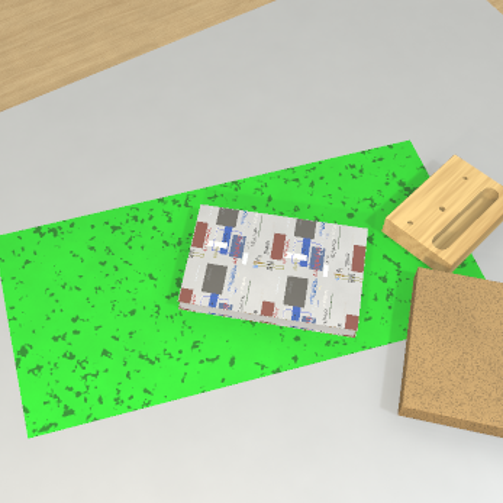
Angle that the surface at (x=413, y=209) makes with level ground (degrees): 0 deg
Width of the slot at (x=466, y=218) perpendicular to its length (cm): 2.0 cm
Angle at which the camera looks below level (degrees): 57 deg
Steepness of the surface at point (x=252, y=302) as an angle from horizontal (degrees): 0 deg
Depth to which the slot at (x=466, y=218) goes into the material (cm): 2.0 cm
